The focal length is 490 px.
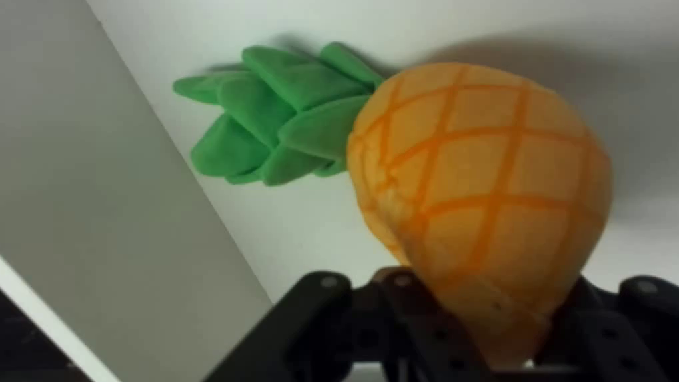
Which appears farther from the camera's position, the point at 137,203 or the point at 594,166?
the point at 137,203

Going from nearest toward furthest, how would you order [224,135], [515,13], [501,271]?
[501,271], [515,13], [224,135]

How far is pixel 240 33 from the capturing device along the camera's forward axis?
0.621 ft

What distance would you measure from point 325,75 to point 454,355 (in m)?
0.112

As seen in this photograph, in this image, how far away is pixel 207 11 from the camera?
0.617 ft

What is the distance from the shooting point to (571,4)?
153 mm

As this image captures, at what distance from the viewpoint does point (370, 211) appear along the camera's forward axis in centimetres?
14.4

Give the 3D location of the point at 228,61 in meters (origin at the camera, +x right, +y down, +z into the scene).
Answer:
(-0.043, -0.051, 0.198)

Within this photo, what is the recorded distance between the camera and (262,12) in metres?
0.182

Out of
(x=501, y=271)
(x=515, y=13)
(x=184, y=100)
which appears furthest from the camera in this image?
(x=184, y=100)

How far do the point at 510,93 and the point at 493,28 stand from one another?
47 mm

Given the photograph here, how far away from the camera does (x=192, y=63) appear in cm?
20.2

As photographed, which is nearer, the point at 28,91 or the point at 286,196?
the point at 28,91

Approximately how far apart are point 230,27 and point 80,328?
0.121 m

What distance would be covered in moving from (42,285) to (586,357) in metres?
0.163

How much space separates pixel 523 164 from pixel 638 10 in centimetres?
7.9

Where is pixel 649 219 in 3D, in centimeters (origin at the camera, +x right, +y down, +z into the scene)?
(12.7, 1.1, 19.2)

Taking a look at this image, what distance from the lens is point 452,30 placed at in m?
0.167

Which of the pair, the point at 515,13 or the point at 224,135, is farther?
the point at 224,135

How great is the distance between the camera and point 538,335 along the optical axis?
0.364 ft

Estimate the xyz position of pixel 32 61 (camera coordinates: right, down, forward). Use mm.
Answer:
(-105, -44, 176)

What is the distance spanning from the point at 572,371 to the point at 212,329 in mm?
183

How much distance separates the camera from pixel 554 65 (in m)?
0.165
